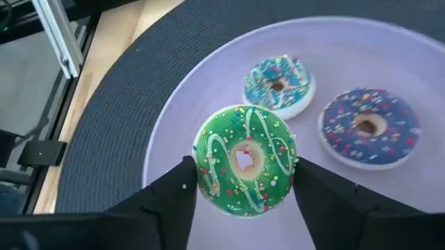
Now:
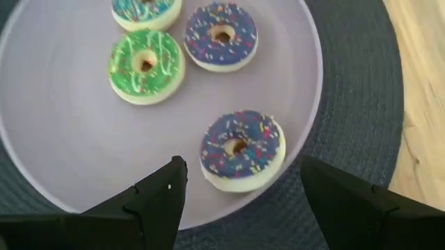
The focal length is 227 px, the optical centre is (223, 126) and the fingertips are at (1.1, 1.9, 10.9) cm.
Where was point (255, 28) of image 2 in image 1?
[417, 120]
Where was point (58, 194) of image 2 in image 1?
out of view
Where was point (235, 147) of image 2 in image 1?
out of view
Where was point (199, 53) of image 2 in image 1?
[343, 149]
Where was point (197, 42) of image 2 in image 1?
[339, 136]
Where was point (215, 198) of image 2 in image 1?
out of view
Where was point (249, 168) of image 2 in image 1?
out of view
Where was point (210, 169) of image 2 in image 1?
out of view
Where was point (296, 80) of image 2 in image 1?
out of view
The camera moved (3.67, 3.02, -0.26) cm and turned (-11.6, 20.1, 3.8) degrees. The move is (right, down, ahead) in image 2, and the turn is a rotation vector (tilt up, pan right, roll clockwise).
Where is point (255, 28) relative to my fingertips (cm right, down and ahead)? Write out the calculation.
Same point in image 1: (417, 120)
Lens distortion: small
Corrected for the turn = (417, 120) rotated by (11.6, -20.1, -3.8) degrees = (309, 70)
Parallax in x = 309 − 255 = 54 px
Pixels from centre = 309 − 223 = 86 px
Depth = (focal length × move right − pixels from centre × move ahead) / parallax = (227 × 3.67 − 86 × (-0.26)) / 54 = (833.09 − (-22.36)) / 54 = 855.45 / 54 = 15.8 cm
Right of the camera = (x − centre x) × depth / focal length = (255 − 223) × 15.8 / 227 = 2.2 cm
Down from the camera = (y − centre y) × depth / focal length = (28 − 126) × 15.8 / 227 = -6.8 cm
Offset = (right, down, depth) − fingertips = (2.2, -6.8, 15.8) − (1.1, 1.9, 10.9) = (1.1, -8.7, 4.9) cm
Would closing now pinch that exact spot? no
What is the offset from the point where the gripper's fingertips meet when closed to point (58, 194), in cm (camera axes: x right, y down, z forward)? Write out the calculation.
Same point in image 1: out of view, so can't triangulate
Depth by eye ≈ 12.5 cm
Right of the camera = (x − centre x) × depth / focal length = (58 − 223) × 12.5 / 227 = -9.1 cm
Down from the camera = (y − centre y) × depth / focal length = (194 − 126) × 12.5 / 227 = 3.7 cm
Offset = (right, down, depth) − fingertips = (-9.1, 3.7, 12.5) − (1.1, 1.9, 10.9) = (-10.2, 1.8, 1.6) cm
Would closing now pinch that exact spot? no
